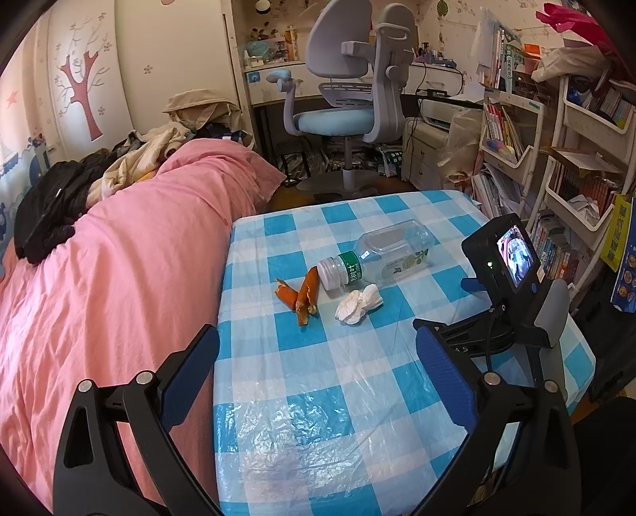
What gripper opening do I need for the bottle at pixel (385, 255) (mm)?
about 69 mm
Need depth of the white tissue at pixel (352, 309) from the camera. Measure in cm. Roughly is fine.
about 27 cm
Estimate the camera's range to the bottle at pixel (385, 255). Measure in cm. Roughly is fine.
about 29 cm
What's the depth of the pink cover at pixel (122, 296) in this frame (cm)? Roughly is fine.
about 26 cm
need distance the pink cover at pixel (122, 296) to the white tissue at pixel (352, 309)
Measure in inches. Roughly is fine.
about 12 in
